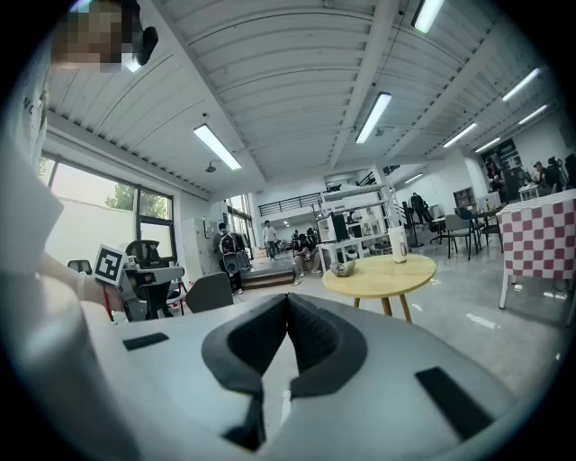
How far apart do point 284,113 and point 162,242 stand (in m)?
3.50

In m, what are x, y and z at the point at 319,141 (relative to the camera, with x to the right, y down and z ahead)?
(0.683, -1.881, 2.614)

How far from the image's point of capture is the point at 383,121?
2.00 metres

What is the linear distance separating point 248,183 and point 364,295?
403.0cm

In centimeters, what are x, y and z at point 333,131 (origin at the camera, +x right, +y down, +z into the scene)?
(92.1, -195.8, 230.8)

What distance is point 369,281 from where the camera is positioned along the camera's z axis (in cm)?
52.5

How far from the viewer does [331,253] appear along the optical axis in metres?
2.06

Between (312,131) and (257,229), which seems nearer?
(312,131)

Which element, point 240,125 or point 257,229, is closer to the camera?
point 240,125

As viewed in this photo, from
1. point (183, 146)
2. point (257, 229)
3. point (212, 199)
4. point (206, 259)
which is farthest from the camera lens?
point (257, 229)

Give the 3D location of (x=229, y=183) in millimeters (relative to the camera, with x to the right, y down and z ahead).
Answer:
(-1665, -1301, 3608)

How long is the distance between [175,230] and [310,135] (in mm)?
3599

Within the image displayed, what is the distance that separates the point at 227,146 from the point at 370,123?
2438mm

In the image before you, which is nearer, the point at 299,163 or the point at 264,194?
the point at 299,163

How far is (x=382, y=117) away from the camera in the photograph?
1.91 meters

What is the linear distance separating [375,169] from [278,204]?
3405 mm

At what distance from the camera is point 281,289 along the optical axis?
2.70 m

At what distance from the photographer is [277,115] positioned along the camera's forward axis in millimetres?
1778

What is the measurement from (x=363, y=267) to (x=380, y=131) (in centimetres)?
264.4

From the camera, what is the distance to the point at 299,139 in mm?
2447

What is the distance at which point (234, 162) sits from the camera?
2.21 m

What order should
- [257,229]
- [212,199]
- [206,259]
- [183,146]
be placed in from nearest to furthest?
[183,146]
[206,259]
[212,199]
[257,229]

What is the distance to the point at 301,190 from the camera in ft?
15.79
